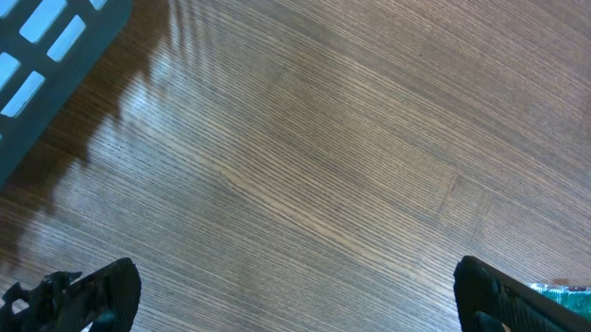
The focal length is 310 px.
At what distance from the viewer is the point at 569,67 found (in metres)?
0.280

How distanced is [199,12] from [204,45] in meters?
0.027

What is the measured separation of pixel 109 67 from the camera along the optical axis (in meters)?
0.216

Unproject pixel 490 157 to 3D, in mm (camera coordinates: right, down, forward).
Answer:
(165, -7, 255)

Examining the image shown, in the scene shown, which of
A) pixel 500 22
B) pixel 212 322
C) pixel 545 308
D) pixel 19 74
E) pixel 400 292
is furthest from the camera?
pixel 500 22

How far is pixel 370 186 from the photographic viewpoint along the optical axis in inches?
9.27

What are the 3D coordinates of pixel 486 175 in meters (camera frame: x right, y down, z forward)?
(0.160, 0.008, 0.253)

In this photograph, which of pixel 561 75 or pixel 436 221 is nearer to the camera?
pixel 436 221

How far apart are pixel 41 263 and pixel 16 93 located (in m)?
0.110

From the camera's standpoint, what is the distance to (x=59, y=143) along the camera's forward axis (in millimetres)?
205

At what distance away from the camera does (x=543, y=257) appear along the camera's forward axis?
25.2 centimetres

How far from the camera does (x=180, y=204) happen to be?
21.2 cm

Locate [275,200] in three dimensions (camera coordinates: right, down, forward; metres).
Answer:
(-0.015, 0.025, 0.223)

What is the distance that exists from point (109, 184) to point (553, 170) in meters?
0.357

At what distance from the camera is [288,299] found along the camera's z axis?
0.216m

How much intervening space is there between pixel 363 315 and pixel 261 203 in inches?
4.38

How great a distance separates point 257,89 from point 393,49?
119mm

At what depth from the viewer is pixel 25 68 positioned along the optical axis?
0.483ft

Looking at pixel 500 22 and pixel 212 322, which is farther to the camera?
pixel 500 22

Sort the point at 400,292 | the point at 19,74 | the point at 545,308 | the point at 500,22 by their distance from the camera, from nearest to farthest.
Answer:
the point at 545,308, the point at 19,74, the point at 400,292, the point at 500,22

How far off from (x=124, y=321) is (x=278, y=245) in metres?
0.138

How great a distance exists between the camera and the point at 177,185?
0.701 feet

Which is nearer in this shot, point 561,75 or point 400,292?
point 400,292
